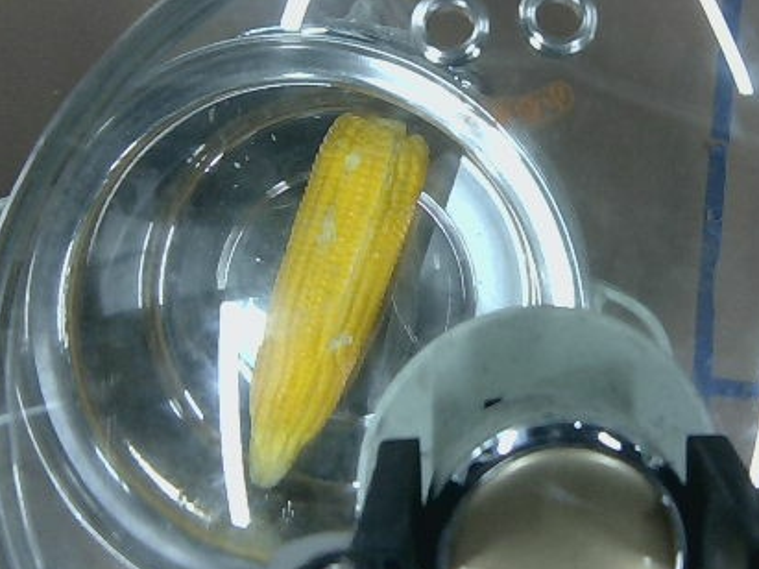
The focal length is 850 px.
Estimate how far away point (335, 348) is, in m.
0.329
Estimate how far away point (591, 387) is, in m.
0.161
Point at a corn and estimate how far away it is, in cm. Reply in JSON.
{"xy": [368, 174], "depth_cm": 32.6}
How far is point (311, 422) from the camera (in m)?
0.321
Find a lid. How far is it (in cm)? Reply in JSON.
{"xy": [689, 143], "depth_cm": 47.4}
